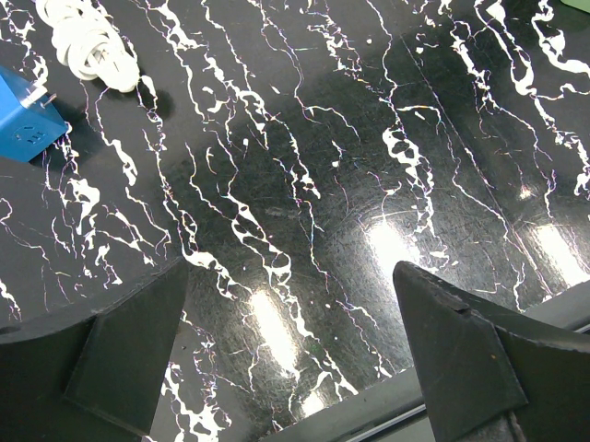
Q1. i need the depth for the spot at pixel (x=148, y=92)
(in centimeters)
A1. 36.7 cm

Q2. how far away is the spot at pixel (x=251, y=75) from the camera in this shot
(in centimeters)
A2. 35.7 cm

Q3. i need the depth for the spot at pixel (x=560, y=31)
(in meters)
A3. 0.329 m

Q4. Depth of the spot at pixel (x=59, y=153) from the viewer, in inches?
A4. 14.6 in

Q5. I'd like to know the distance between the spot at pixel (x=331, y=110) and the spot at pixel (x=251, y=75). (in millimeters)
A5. 89 mm

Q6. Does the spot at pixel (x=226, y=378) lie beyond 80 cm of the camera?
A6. No

